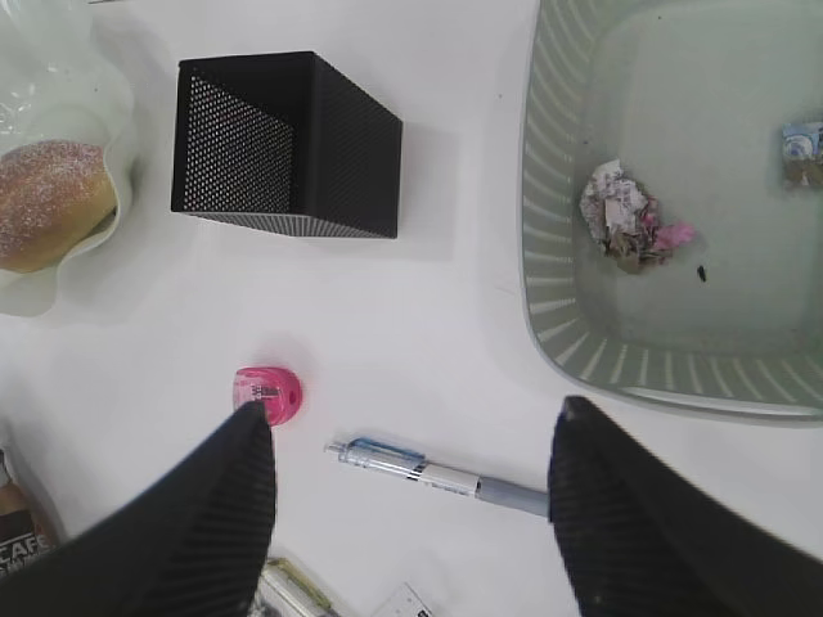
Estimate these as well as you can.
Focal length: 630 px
- claw alignment to the basket near (682, 90) (centimeters; positive means right and up): [14.5, 2.9]
- the pen holder near (287, 151) lateral offset from jaws (centimeters; positive means right): -6.9
- the pen holder near (287, 151) forward separation from fingertips along the tool axis (centimeters): 28.8
- the basket near (682, 90) distance along gripper axis (centimeters): 23.5
